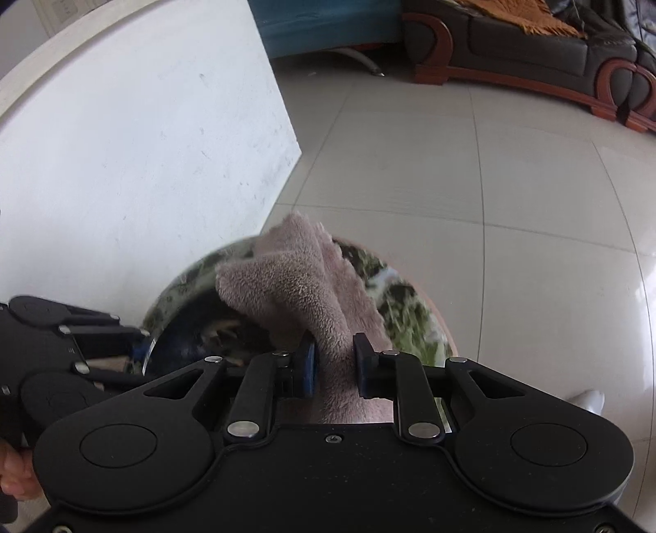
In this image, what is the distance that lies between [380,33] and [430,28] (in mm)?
300

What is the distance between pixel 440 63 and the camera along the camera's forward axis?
1243mm

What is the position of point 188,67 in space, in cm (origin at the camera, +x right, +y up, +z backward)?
(-34.2, 47.1, -55.3)

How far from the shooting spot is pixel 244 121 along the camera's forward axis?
80.8cm

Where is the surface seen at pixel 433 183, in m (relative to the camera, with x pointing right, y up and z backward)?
(0.343, 0.285, -0.983)

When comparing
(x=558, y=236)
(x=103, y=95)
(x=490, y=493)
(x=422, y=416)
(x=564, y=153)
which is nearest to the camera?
(x=490, y=493)

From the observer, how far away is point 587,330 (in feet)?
2.017

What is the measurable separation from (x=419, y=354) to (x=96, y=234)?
56.9 centimetres

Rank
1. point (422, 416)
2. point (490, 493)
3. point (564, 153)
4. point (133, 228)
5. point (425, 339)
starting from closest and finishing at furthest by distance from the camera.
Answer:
point (490, 493)
point (422, 416)
point (425, 339)
point (133, 228)
point (564, 153)

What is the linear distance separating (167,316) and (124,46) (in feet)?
1.856

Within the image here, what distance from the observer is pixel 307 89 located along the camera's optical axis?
1.536m

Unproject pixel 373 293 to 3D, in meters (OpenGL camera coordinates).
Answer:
(0.031, -0.021, -0.233)

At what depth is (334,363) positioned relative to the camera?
0.124m

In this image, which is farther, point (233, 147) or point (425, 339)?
point (233, 147)

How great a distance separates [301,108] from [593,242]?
1.419 m

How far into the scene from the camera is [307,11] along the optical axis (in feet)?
4.339

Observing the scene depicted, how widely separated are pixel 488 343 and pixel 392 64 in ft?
5.355

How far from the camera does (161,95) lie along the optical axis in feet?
1.680

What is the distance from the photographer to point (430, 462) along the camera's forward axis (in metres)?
0.047

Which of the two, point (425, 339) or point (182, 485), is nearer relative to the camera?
point (182, 485)

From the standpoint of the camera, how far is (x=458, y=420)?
71 mm

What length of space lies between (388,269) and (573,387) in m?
0.720
